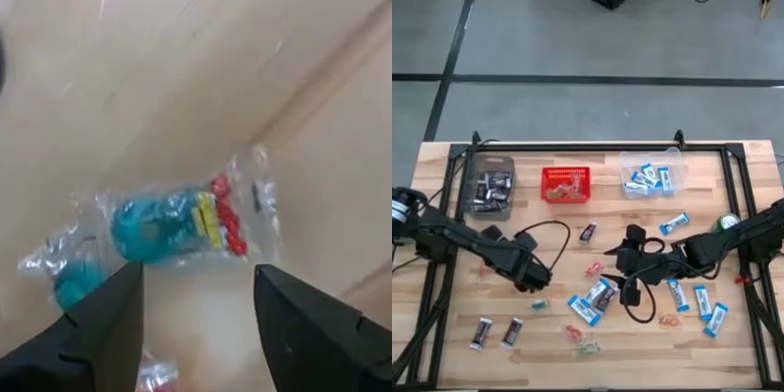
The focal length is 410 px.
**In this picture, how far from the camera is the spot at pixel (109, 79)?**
About 0.151 metres.

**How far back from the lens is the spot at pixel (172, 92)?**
Approximately 0.144 metres.

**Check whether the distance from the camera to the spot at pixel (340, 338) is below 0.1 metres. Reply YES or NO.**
YES.

